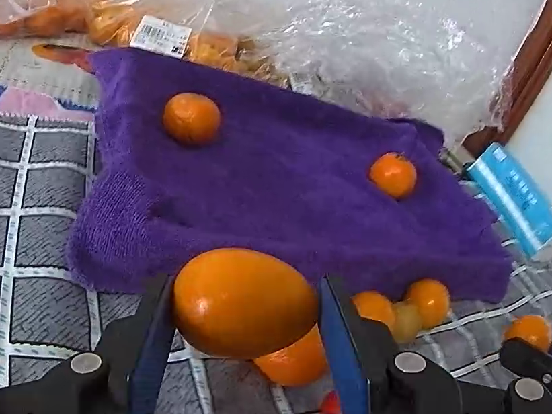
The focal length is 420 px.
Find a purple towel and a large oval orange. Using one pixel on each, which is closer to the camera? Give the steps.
Purple towel: at (281, 183), depth ≈ 31.5 cm
Large oval orange: at (237, 302), depth ≈ 10.1 cm
Depths: 10.1 < 31.5
Closer: large oval orange
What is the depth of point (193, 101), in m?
0.292
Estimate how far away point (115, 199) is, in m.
0.177
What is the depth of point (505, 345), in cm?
19.0
